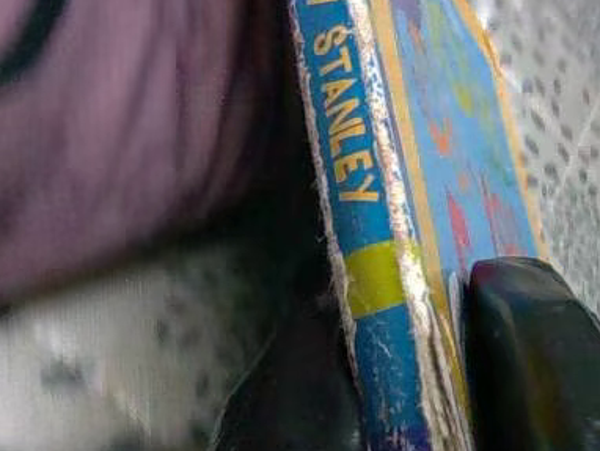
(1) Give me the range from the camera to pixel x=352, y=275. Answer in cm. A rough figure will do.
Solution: 7 cm
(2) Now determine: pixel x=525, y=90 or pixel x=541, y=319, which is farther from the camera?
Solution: pixel x=525, y=90
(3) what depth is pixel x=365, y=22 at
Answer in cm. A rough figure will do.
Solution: 7 cm
